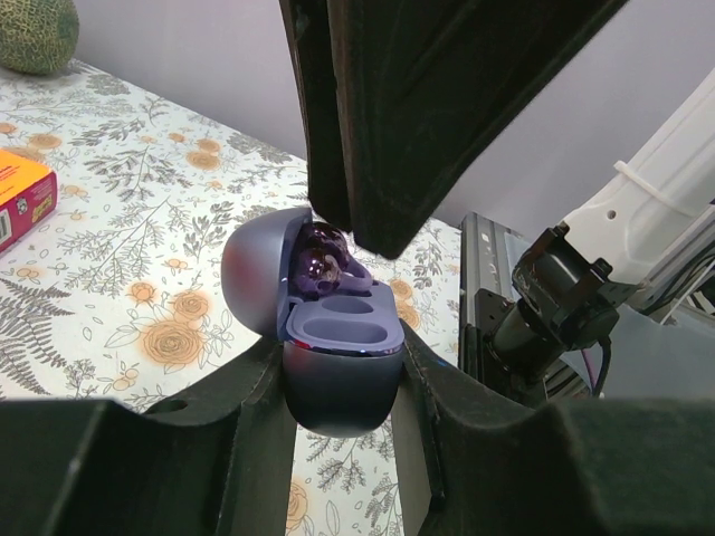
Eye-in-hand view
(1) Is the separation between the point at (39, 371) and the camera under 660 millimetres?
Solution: yes
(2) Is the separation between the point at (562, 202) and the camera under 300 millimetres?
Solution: no
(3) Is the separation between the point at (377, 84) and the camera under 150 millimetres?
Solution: yes
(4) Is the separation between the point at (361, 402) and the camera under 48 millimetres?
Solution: no
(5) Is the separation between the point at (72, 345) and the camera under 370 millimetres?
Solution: yes
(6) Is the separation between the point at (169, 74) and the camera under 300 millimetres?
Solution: no
